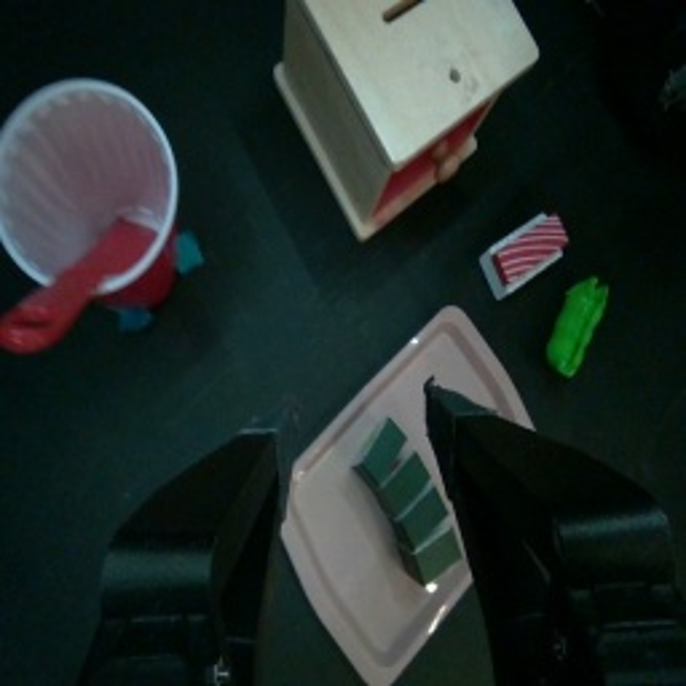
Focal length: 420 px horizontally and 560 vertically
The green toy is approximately 3.5 centimetres in width.
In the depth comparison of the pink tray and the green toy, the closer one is the pink tray.
